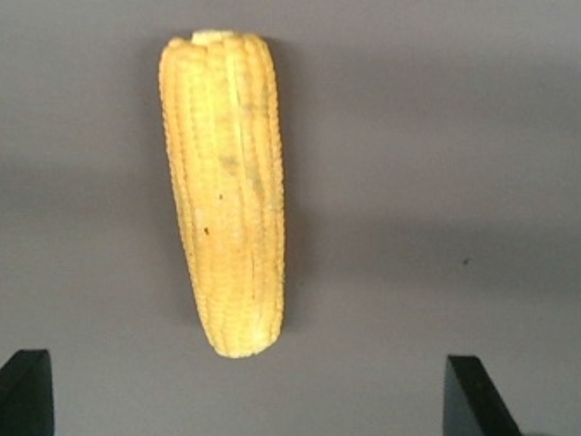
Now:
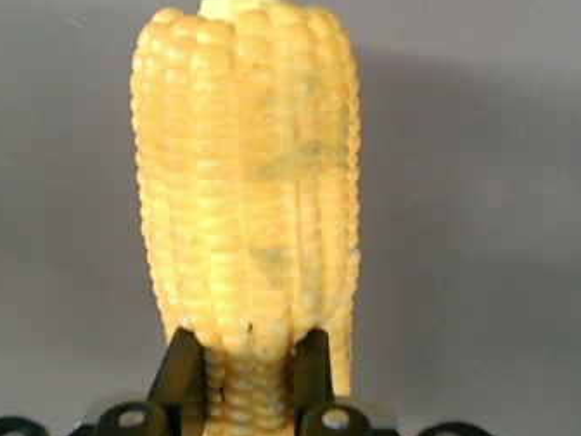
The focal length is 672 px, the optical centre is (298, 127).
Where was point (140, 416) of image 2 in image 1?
on the gripper
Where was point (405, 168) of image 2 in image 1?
[283, 81]
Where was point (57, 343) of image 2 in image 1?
[7, 246]
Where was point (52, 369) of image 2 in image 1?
[4, 269]
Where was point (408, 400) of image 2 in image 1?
[304, 281]
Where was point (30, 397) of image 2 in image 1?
out of view
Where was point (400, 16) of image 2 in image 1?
out of view
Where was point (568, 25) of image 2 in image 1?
out of view
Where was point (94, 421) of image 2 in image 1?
on the gripper
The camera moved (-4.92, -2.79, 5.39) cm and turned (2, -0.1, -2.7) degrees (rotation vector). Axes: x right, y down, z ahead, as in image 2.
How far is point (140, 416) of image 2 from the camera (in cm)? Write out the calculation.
Same point in image 1: it moves with the camera, so can't triangulate
Estimated depth ~ 11.8 cm
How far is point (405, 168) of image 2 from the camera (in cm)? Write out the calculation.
Same point in image 1: (283, 81)
Lens distortion: small
With the camera's turn undone = (283, 81) rotated by (-2, 0.1, 2.7) degrees = (286, 104)
Disparity in x = 286 - 405 = -119 px
Pixels from centre = 286 - 298 = -12 px
Depth = (focal length * move right - pixels from centre * move ahead) / disparity = (672 * (-4.92) - (-12) * 5.39) / (-119) = (-3306.24 - (-64.68)) / (-119) = -3241.56 / (-119) = 27.2 cm
